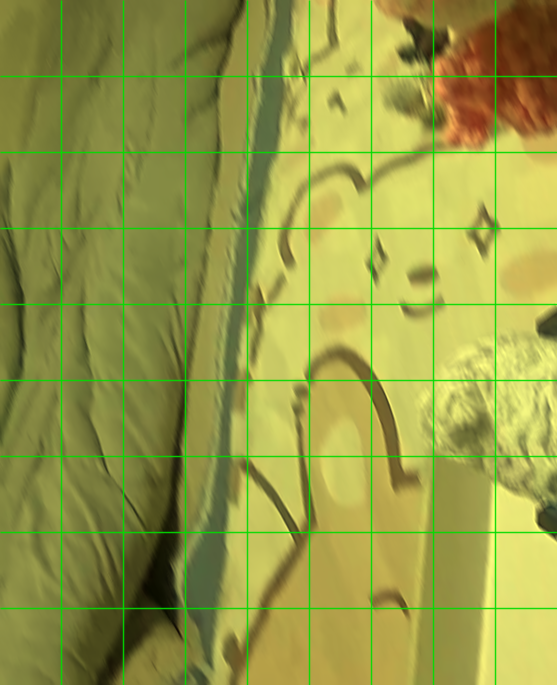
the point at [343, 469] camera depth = 439 mm
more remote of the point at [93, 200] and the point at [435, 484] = the point at [93, 200]
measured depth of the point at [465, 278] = 385 mm
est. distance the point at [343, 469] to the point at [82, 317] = 489 mm
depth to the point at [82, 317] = 796 mm
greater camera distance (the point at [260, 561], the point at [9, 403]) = the point at [9, 403]
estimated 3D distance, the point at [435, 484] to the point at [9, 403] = 767 mm
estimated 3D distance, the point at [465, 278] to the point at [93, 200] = 672 mm
